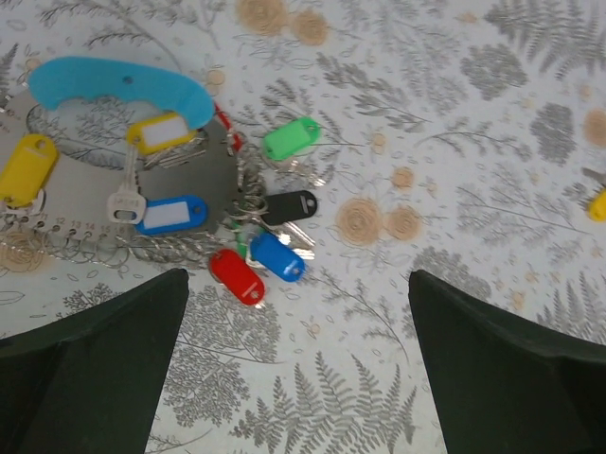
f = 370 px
If the photo were rotated 90 degrees clockwise, which would be further left: the red-headed key seen at (228, 267) or the yellow-headed key seen at (165, 131)?
A) the yellow-headed key B) the red-headed key
B) the red-headed key
If arms enter from the left and right edges of the photo and the nearer arm always does the grasp, should the right arm take the yellow-headed key seen at (165, 131)?
A) no B) yes
A) no
